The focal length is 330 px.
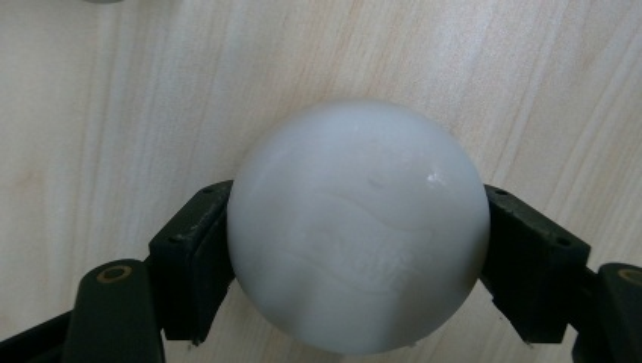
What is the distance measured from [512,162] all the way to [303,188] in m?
0.087

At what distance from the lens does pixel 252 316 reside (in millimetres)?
126

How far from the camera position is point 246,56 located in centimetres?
10.8

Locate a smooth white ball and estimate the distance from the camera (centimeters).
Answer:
(358, 227), 7.0 centimeters

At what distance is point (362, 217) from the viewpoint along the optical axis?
70 millimetres

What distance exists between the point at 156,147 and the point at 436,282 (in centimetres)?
9.8

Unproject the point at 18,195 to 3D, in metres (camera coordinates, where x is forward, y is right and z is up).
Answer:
(0.114, -0.106, -0.005)

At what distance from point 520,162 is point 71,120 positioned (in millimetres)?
157

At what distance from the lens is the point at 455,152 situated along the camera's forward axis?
0.075m

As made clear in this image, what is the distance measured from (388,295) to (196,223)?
4.5 centimetres

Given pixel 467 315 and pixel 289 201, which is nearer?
pixel 289 201

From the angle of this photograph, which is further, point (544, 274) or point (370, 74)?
point (370, 74)

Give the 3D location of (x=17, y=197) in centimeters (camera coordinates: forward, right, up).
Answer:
(11.5, -10.7, -0.5)

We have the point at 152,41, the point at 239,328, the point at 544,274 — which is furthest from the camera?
the point at 239,328

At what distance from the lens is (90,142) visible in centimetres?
11.2

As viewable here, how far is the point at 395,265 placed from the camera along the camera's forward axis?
0.072 metres

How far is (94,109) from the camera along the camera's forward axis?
11.0 cm

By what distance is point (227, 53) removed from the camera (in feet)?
0.355
